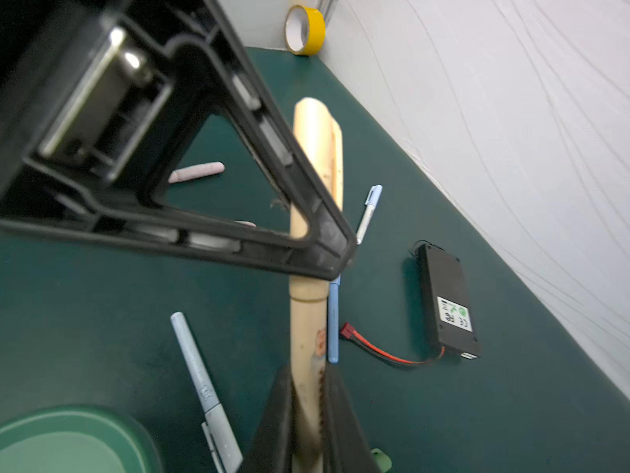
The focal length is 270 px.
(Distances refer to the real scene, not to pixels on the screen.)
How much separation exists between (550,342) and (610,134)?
311mm

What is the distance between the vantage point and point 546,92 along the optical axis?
0.422m

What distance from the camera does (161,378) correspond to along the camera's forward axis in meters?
0.213

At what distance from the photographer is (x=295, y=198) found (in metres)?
0.070

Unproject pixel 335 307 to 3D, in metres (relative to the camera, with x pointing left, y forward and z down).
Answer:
(-0.024, 0.305, 0.075)

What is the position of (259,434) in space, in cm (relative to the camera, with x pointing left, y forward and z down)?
(1.3, 6.4, 4.4)

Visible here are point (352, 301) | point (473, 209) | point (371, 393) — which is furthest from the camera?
point (473, 209)

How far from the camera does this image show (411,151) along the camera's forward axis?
2.000 feet

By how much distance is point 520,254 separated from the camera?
52.0 cm

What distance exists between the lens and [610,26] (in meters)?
0.358

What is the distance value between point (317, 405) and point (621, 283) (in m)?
0.600

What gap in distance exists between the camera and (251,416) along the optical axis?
0.226 m

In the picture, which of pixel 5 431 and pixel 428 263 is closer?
pixel 5 431

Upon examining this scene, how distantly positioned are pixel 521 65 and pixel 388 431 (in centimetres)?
53.9

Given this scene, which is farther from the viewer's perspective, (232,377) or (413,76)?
(413,76)

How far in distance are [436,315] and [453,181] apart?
1.089ft

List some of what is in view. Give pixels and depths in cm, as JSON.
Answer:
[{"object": "tan pen", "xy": [306, 326], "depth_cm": 8.4}]

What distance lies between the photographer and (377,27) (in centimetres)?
57.8
